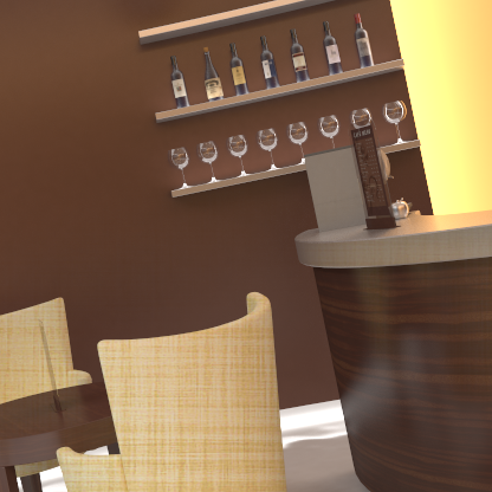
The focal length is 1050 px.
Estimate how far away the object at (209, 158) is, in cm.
569.9
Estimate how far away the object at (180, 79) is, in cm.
569.5
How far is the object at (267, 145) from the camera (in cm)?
565.4
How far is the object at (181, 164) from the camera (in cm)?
571.3
